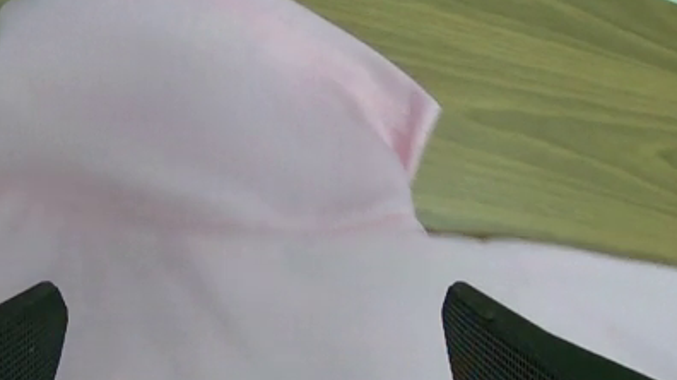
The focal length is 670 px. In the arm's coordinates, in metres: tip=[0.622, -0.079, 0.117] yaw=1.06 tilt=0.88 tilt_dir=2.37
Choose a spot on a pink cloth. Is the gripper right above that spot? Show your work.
Pink cloth: at (173, 148)
Going straight down, the gripper lands at: (183, 257)
Offset right in the image ≈ -0.003 m
Offset up in the image ≈ 0.038 m
Image right, in the arm's axes = (cos(yaw), sin(yaw)) = (cos(1.06), sin(1.06)) = (0.489, 0.872)
Image up, in the arm's axes = (-sin(yaw), cos(yaw)) = (-0.872, 0.489)
Move = offset right × image right + offset up × image up = -0.003 × (0.489, 0.872) + 0.038 × (-0.872, 0.489) = (-0.035, 0.016) m
New position = tip + move = (0.622, -0.079) + (-0.035, 0.016) = (0.587, -0.063) m
Length of the move = √((-0.035)² + 0.016²) = 0.038 m
Lined up (within 0.02 m)? 0.038 ≥ 0.02, so no
